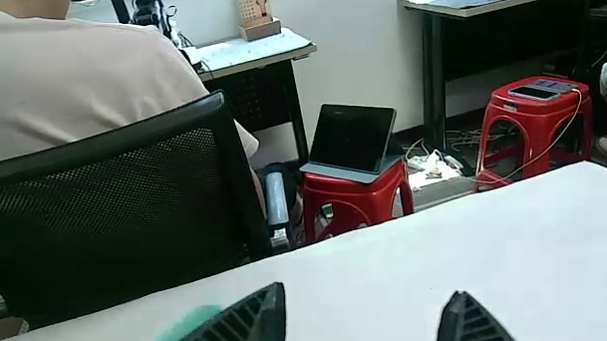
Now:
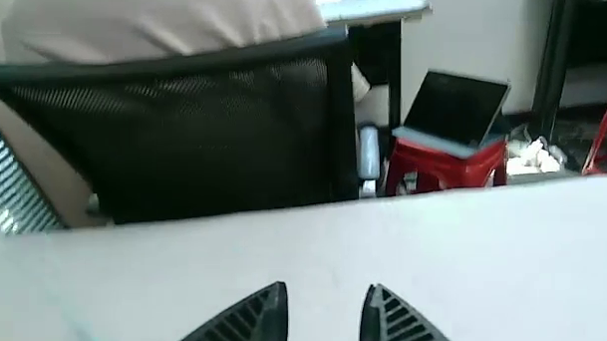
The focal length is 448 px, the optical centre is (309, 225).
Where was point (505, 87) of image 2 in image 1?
[392, 110]
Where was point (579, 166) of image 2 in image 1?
[473, 170]
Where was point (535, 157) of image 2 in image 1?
[435, 168]
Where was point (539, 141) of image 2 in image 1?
[435, 153]
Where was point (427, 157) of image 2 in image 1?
[336, 185]
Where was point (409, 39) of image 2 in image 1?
[300, 75]
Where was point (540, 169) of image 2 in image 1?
[442, 177]
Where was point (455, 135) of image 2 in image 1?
[357, 161]
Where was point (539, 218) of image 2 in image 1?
[427, 242]
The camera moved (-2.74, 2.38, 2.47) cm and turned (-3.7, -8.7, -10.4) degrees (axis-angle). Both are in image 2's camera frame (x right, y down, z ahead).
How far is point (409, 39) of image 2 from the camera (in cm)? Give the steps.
In image 1: (300, 75)
Lens distortion: small
Without the rotation = (300, 75) rotated by (3.7, 8.7, 10.4) degrees = (400, 47)
Shift in x = 400 - 409 = -9 px, too small to triangulate
Estimated depth ≈ 207.7 cm
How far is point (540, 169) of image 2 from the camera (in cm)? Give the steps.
In image 1: (442, 177)
Lens distortion: small
Without the rotation = (442, 177) rotated by (3.7, 8.7, 10.4) degrees = (531, 177)
Shift in x = 531 - 540 = -9 px, too small to triangulate
Estimated depth ≈ 190.5 cm
